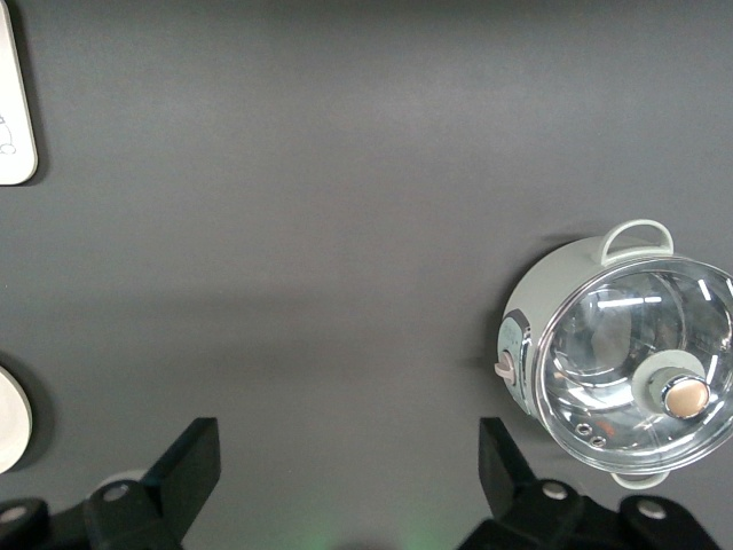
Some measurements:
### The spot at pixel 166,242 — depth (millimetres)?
555 mm

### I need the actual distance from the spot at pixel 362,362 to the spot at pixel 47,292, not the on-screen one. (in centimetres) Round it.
42 cm

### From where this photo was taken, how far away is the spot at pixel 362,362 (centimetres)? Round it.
59 cm

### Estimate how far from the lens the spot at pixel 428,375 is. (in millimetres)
596 mm

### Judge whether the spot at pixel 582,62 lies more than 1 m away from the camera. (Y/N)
N

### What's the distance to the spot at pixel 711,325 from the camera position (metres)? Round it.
0.46 m

